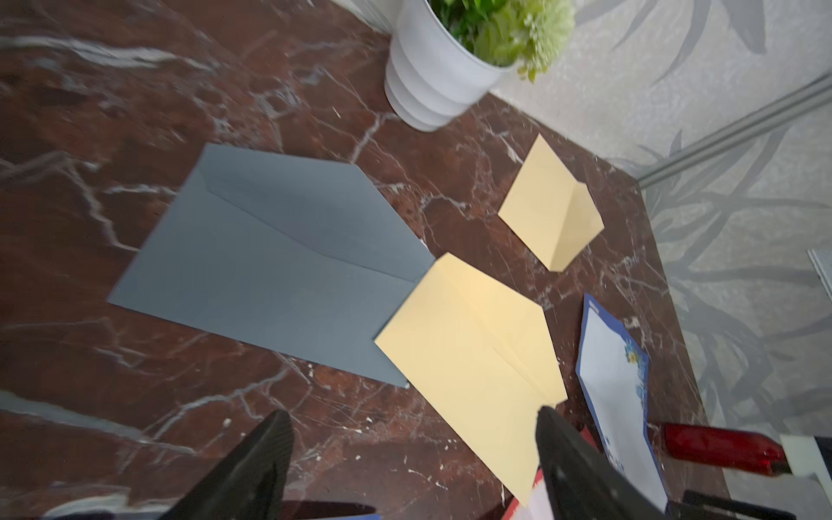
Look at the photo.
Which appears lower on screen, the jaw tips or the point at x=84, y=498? the point at x=84, y=498
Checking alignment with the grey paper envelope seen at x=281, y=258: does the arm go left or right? left
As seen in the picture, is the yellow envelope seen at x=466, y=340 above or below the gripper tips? above
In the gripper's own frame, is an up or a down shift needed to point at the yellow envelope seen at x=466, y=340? down
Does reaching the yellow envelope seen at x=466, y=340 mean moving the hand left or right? right
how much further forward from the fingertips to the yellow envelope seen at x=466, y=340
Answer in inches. 7.1 inches
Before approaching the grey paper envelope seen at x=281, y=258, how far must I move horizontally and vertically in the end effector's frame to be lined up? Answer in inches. 4.3 inches left and 0.8 inches down
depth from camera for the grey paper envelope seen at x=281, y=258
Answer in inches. 9.5 inches
